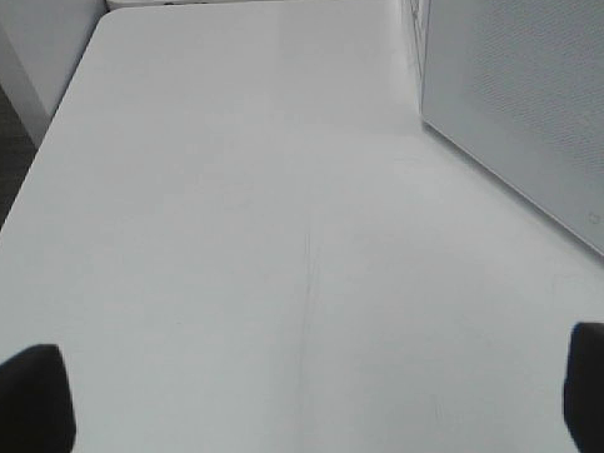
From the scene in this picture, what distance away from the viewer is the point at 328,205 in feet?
1.639

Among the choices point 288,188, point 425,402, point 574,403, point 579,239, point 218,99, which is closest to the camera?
point 574,403

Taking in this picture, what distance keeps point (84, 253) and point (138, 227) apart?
45 millimetres

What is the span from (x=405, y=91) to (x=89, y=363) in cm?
36.5

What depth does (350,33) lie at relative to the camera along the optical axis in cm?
66.1

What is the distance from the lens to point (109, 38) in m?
0.701

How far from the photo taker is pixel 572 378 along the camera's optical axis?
11.8 centimetres

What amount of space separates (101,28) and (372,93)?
336mm

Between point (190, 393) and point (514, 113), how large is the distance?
11.56 inches

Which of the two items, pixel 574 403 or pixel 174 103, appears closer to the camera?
pixel 574 403

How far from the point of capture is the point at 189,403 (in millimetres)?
399

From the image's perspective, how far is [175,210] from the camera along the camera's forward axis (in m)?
0.514

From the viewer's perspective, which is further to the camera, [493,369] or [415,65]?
[415,65]

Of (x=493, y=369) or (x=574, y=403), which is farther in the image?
(x=493, y=369)

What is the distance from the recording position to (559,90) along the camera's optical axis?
0.389 meters

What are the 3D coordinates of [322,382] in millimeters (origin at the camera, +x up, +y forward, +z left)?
(-100, 398, -13)

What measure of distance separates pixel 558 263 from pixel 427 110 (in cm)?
17.3

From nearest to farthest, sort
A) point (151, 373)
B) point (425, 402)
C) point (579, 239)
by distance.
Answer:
point (425, 402) < point (151, 373) < point (579, 239)

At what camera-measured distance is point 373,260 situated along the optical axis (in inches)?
18.03

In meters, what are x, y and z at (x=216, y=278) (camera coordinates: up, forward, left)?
(-0.039, 0.463, 0.063)

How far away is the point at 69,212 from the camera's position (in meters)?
0.526

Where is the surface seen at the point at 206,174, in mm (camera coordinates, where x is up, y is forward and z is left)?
(45, 538, 82)

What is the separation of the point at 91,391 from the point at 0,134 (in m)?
1.652
